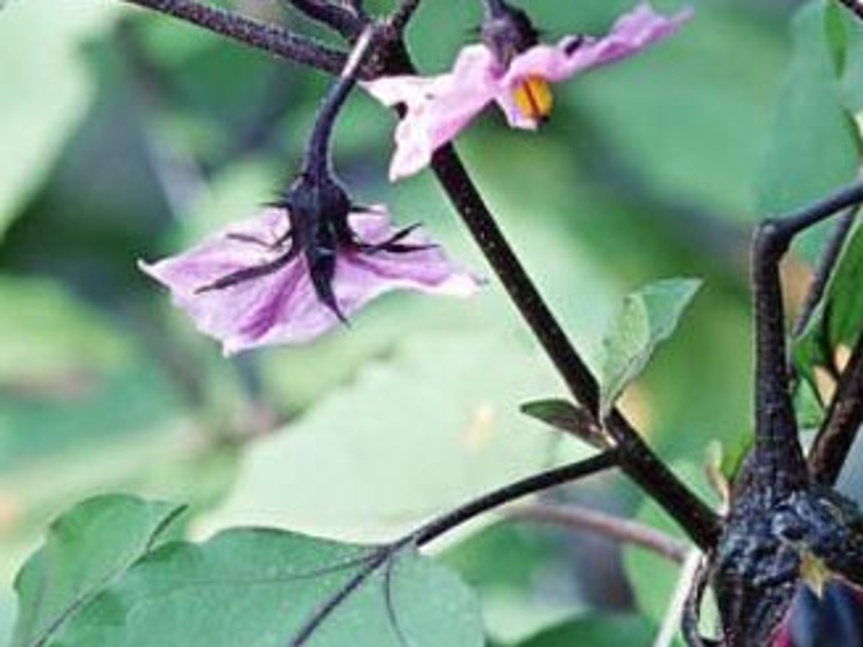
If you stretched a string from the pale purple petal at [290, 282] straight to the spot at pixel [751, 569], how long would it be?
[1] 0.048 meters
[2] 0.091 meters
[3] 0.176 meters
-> [2]
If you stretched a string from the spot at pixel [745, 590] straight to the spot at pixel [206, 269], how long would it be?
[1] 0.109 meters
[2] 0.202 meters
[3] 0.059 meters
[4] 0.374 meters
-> [1]
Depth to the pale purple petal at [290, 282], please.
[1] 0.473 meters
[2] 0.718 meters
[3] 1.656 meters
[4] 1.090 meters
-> [2]
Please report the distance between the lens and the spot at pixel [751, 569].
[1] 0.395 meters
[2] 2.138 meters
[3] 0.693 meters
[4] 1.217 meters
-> [3]
